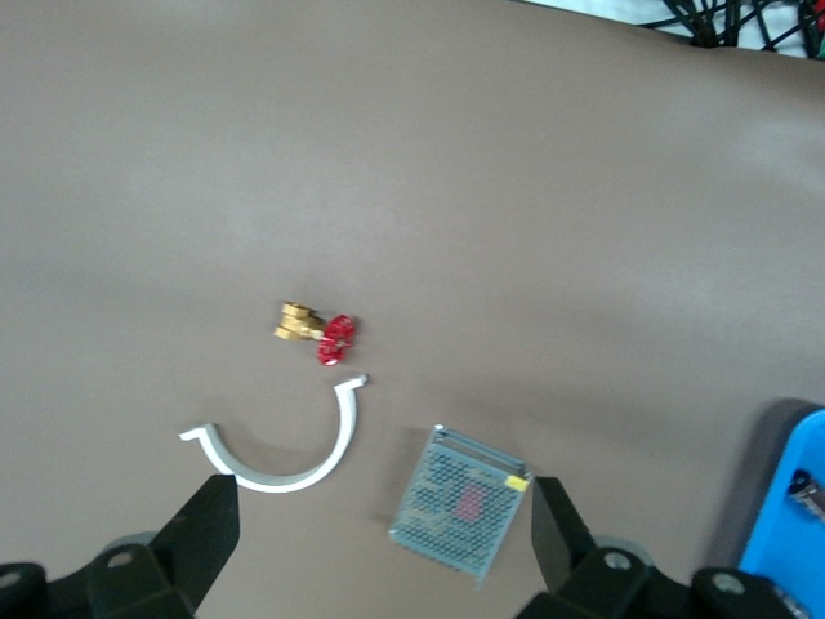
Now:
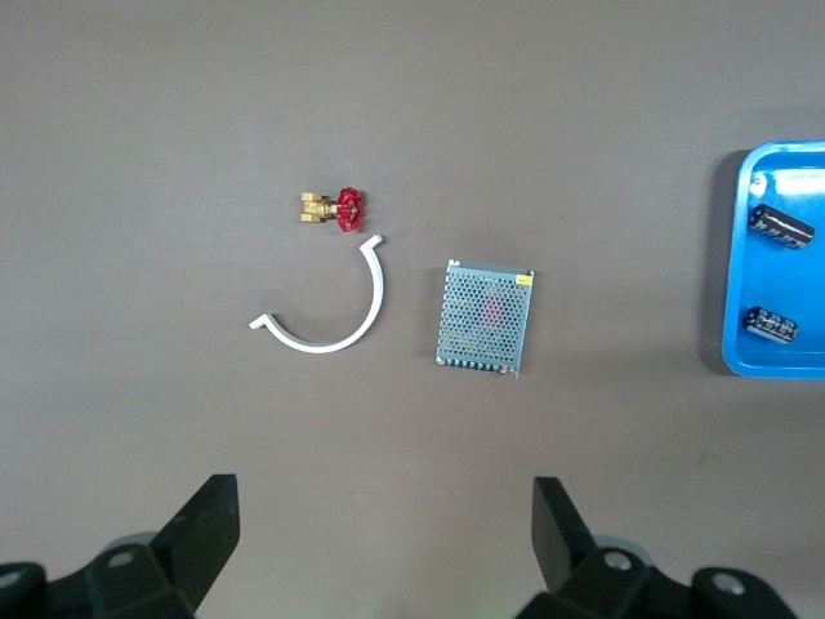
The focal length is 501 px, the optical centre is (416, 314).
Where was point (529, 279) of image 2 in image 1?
[522, 483]
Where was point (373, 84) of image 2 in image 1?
[403, 200]
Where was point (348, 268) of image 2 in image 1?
[316, 401]
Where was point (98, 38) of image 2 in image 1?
[92, 48]
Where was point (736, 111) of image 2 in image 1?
[806, 353]
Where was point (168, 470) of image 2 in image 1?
hidden
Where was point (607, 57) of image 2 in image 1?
[680, 251]
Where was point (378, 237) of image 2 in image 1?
[361, 380]
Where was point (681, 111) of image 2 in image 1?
[744, 335]
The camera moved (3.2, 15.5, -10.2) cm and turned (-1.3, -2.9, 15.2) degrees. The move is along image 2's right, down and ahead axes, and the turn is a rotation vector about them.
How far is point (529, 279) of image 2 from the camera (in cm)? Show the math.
In image 1: (522, 483)
Lens distortion: small
With the camera's turn undone = (522, 483) rotated by (1.3, 2.9, -15.2) degrees = (587, 436)
Shift in y = 436 − 279 = 157 px
Pixels from centre = 436 − 314 = 122 px
Depth = (focal length × move down − pixels from centre × move ahead) ÷ shift = (501 × 15.5 − 122 × (-10.2)) ÷ 157 = (7765.5 − (-1244.4)) ÷ 157 = 9009.9 ÷ 157 = 57.4 cm
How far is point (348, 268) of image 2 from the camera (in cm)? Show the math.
In image 1: (316, 401)
Lens distortion: small
With the camera's turn undone = (316, 401) rotated by (1.3, 2.9, -15.2) degrees = (367, 408)
Shift in y = 408 − 268 = 140 px
Pixels from centre = 408 − 314 = 94 px
Depth = (focal length × move down − pixels from centre × move ahead) ÷ shift = (501 × 15.5 − 94 × (-10.2)) ÷ 140 = (7765.5 − (-958.8)) ÷ 140 = 8724.3 ÷ 140 = 62.3 cm
